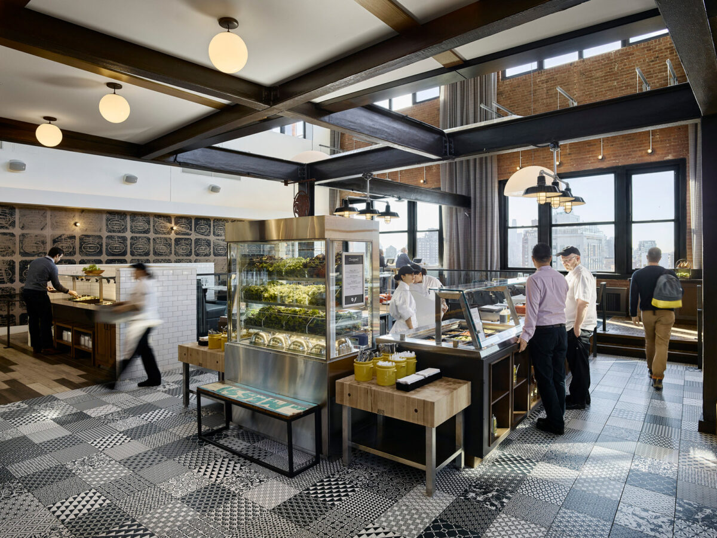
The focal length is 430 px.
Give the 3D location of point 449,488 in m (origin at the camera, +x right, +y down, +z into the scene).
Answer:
(0.64, 1.53, 3.03)

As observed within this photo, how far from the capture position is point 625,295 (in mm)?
8977

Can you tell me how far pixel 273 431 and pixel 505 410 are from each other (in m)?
2.06

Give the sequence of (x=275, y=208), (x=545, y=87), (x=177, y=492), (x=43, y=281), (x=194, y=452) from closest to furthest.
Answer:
(x=177, y=492) < (x=194, y=452) < (x=43, y=281) < (x=545, y=87) < (x=275, y=208)

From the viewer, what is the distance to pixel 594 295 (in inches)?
190

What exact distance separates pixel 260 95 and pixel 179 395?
3.57m

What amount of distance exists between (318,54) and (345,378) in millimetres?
2419

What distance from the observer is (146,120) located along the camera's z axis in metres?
4.45

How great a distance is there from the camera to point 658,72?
28.5 feet

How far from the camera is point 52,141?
4.24 meters

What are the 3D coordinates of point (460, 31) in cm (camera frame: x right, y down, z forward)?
(58, -136, 248)

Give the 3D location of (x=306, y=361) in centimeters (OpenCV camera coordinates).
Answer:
(-44, 78, 363)

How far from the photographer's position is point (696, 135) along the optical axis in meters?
8.02

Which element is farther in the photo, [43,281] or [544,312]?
[43,281]

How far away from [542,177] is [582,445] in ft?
9.44

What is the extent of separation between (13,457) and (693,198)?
1050 centimetres

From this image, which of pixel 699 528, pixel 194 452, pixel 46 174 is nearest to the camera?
pixel 699 528

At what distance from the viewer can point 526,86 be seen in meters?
10.4

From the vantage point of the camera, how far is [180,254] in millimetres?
11211

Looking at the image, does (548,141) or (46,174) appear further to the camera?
(46,174)

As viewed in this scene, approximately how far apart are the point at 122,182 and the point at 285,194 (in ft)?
15.1

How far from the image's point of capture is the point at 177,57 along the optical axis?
307 cm

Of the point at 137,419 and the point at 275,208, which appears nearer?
the point at 137,419
